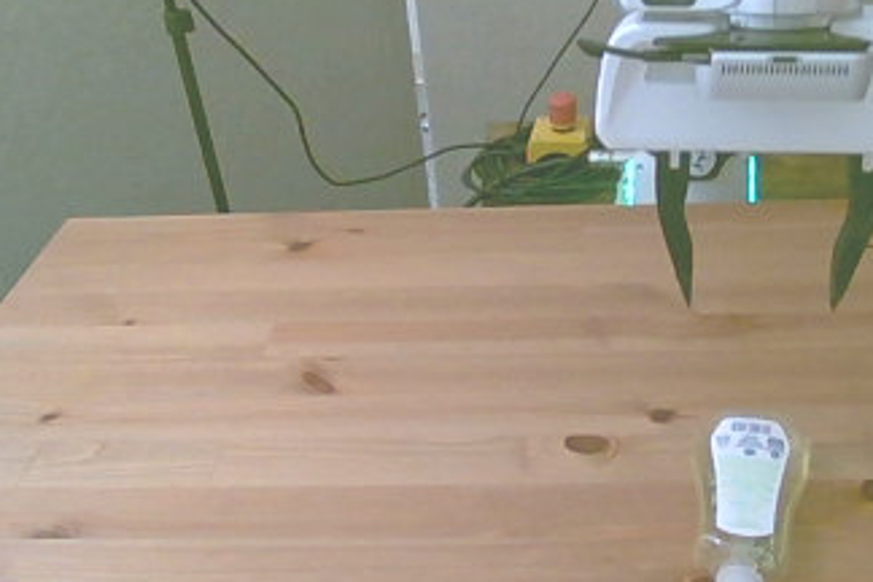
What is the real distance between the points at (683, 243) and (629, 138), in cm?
7.3
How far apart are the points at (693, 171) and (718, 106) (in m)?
0.04
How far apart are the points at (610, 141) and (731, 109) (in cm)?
7.0
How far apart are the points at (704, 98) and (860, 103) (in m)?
0.08
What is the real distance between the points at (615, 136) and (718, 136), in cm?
5.7
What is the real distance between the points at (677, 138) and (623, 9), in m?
0.08
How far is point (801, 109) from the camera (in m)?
0.58
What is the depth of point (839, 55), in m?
0.57
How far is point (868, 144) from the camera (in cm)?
58.3
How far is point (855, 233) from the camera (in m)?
0.61
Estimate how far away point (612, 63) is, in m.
0.58
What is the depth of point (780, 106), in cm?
58.2
